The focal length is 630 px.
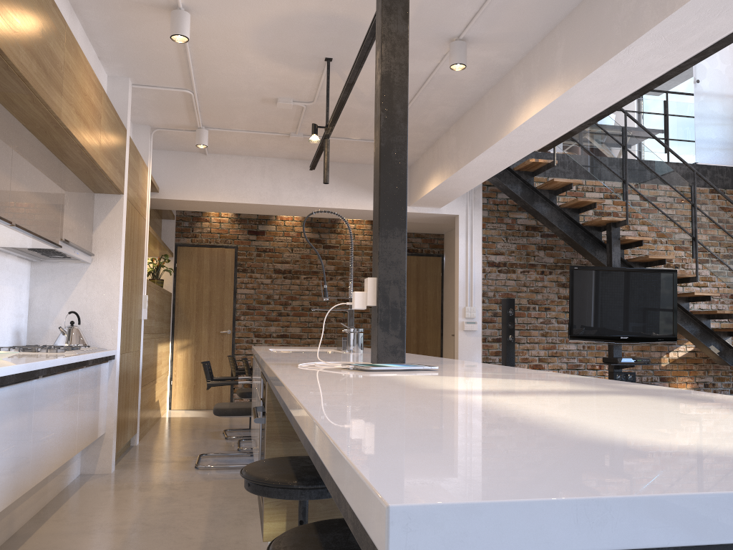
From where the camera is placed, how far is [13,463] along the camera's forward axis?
2634mm

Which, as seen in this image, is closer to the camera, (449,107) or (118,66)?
(118,66)

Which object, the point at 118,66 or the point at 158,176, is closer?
the point at 118,66

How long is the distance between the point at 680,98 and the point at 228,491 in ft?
29.1

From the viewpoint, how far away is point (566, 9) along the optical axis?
3.61 m

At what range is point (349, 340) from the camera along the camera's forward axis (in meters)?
3.42

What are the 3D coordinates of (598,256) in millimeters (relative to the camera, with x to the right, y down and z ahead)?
(2532, -314, 6941)

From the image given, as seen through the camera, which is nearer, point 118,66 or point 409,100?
point 118,66

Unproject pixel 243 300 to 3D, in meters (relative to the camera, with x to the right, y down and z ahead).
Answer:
(-1.62, 0.21, 8.35)

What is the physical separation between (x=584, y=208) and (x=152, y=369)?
4804mm

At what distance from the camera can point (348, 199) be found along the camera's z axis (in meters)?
6.92

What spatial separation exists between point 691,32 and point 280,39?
2.36 metres

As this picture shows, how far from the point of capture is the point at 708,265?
6.63m

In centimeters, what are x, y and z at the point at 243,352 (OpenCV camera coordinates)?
(-161, 89, 830)

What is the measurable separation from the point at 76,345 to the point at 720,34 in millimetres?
4103

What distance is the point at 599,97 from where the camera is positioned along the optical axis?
12.3ft

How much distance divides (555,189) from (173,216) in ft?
15.1

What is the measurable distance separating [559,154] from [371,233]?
268 centimetres

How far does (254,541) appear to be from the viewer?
3.08 m

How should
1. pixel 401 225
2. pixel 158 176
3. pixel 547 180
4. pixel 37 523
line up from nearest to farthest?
pixel 401 225 → pixel 37 523 → pixel 158 176 → pixel 547 180

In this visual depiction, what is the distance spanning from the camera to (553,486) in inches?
17.7

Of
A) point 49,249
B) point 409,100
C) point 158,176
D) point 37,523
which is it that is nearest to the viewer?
point 37,523

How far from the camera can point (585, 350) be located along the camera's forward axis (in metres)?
7.34
